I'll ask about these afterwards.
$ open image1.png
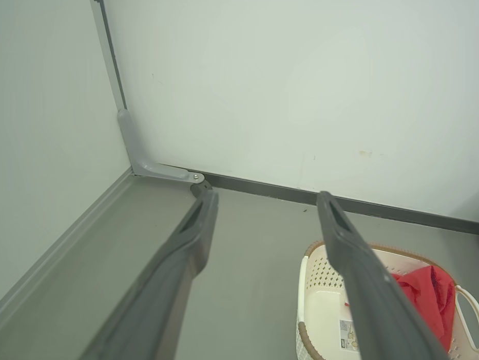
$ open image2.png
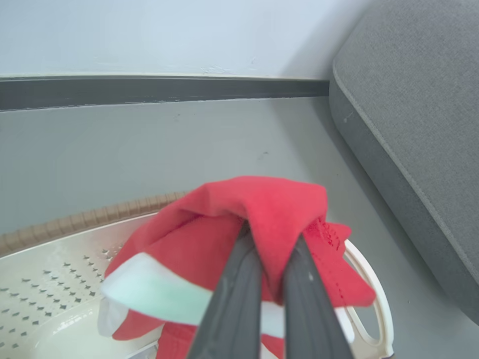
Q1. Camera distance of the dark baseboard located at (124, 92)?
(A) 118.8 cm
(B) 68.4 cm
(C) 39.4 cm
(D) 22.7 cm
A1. C

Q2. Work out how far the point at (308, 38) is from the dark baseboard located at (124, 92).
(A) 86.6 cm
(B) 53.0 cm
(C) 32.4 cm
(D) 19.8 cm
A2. C

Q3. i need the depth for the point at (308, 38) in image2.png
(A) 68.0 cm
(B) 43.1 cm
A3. B

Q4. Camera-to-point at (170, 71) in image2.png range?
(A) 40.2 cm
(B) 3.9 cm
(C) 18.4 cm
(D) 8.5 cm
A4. A

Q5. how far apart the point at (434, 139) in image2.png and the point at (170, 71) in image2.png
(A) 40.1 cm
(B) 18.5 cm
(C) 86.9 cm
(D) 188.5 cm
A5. A

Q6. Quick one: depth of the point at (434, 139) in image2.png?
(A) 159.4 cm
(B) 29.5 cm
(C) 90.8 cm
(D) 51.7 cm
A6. B

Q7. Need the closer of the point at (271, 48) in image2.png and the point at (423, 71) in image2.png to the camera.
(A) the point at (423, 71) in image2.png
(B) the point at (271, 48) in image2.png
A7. A

